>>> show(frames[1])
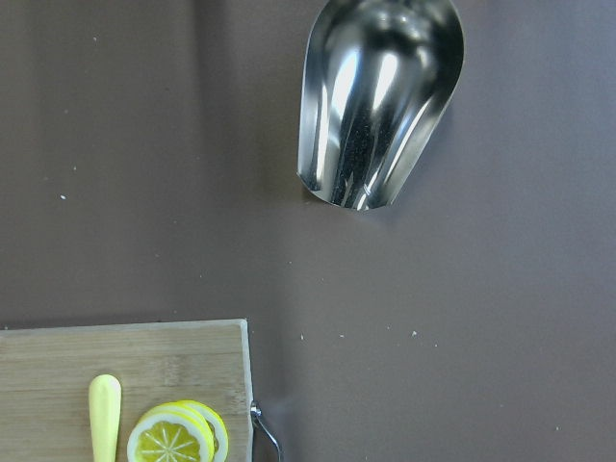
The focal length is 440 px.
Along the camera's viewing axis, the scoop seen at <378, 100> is 29.1 centimetres out.
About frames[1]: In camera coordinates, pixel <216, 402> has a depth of 31.7 centimetres.
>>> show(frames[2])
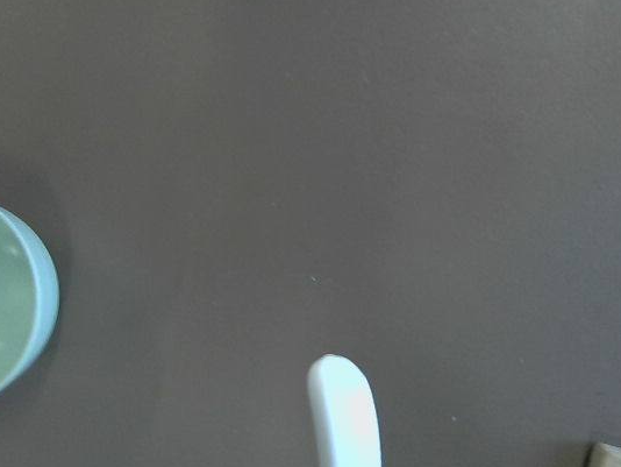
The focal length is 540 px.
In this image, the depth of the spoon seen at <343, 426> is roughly 13.3 centimetres.
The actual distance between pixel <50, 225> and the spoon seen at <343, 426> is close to 31.9 centimetres.
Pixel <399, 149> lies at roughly 34.9 centimetres from the camera.
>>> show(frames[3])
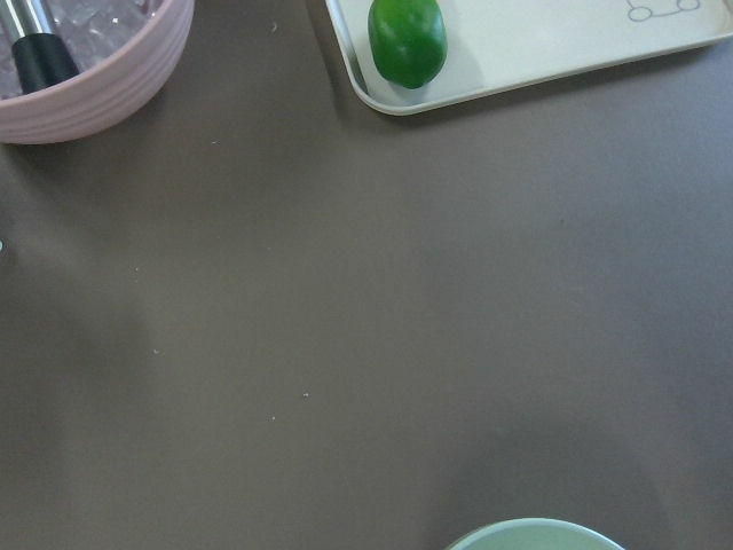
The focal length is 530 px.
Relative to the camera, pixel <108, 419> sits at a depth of 29.7 centimetres.
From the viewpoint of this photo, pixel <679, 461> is 31.0 centimetres away.
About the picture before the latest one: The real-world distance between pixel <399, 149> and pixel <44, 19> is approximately 27.1 centimetres.
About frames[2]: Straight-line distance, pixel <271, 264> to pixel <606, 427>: 23.2 centimetres.
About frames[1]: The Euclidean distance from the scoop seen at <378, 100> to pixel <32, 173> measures 26.1 centimetres.
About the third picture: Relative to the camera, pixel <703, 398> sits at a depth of 32.1 centimetres.
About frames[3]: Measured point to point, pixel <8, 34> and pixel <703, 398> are 43.1 centimetres apart.
